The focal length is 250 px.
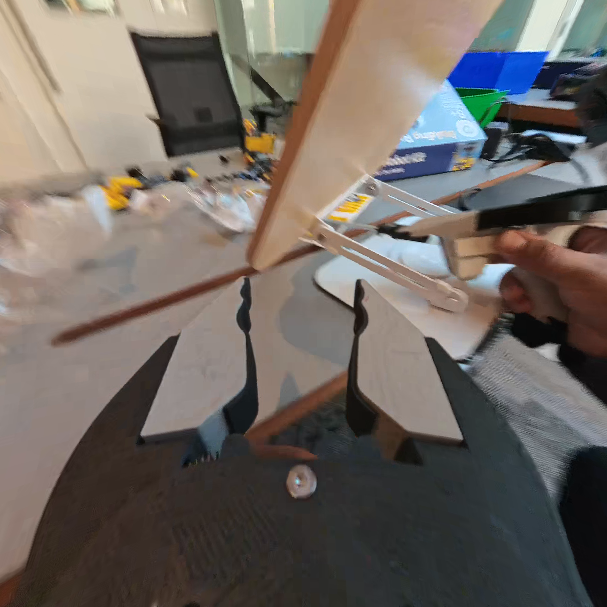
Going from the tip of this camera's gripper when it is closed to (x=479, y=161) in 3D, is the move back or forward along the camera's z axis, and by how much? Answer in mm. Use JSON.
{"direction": "forward", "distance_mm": 429}

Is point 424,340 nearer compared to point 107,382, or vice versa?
point 424,340

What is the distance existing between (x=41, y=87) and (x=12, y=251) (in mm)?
2843

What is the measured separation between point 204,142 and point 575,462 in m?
1.89

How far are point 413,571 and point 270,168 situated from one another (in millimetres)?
630

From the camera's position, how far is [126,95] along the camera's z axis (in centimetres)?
214.3

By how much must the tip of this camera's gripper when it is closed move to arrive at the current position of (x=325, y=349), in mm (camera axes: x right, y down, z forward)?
(19, 55, 67)

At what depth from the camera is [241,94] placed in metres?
2.74

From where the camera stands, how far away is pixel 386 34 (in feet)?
0.33

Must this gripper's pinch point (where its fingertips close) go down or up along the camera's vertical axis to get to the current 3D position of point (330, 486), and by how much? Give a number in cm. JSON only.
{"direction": "down", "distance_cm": 5.0}

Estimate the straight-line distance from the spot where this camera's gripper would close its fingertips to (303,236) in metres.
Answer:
0.13

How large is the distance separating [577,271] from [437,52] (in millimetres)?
188

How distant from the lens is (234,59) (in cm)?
243.3

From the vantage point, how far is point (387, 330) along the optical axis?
94 millimetres

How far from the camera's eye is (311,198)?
0.18m

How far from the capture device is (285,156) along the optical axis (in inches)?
4.45

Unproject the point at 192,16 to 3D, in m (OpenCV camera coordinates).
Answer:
(-0.926, -2.385, 2.115)

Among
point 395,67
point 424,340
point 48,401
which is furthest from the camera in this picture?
point 48,401

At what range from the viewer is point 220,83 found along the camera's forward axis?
1442 mm

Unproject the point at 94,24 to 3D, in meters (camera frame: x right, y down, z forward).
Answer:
(-1.525, -2.032, 1.857)

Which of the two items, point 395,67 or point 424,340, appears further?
point 395,67

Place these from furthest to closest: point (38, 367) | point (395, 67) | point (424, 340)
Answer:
point (38, 367), point (395, 67), point (424, 340)

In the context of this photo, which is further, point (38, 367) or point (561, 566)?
point (38, 367)

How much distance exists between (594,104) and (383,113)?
0.15 meters

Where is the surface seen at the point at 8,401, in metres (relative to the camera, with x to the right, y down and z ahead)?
(-0.221, 0.073, 0.190)

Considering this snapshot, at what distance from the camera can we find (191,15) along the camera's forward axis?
83.00 inches

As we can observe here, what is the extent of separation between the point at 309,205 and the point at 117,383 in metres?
0.20
